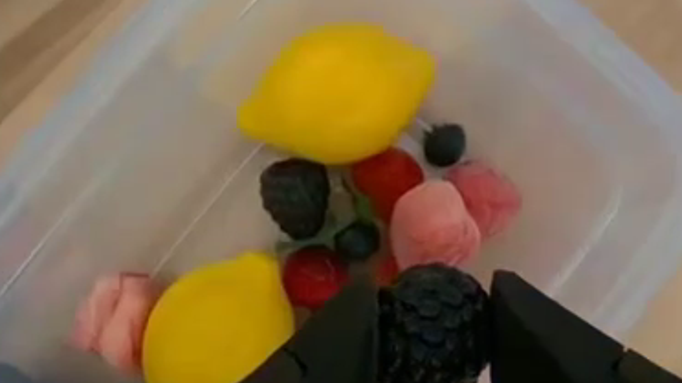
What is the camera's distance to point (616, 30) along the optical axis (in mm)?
221

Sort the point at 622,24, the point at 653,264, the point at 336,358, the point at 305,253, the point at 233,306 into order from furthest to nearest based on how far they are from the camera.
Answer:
the point at 622,24 > the point at 305,253 > the point at 233,306 > the point at 653,264 > the point at 336,358

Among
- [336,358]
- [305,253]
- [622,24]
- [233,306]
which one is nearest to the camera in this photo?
[336,358]

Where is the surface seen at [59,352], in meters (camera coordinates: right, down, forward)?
(-0.096, 0.055, 0.203)

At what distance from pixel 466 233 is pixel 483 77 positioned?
0.070 meters

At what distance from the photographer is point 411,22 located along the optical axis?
21.8 centimetres

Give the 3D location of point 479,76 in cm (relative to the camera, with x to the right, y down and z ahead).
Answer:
(5.1, -4.3, 21.8)

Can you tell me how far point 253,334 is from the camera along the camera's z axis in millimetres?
171

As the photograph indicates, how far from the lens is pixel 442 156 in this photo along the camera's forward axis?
20.7cm

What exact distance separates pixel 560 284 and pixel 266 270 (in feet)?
0.359

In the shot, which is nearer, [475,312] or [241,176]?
[475,312]

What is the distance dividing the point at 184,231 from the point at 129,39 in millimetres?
95

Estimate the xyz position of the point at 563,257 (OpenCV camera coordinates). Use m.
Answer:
(0.082, 0.024, 0.216)

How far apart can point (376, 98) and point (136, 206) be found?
9.4cm

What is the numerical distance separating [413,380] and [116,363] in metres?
0.118

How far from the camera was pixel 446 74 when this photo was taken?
217 millimetres

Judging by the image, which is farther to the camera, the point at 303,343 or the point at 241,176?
the point at 241,176

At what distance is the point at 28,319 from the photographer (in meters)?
0.205

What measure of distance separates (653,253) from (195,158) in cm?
14.8

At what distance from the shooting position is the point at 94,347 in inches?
7.19

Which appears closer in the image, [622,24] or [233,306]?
[233,306]

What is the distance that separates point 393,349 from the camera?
3.82 inches

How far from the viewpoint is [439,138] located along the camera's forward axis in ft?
0.674
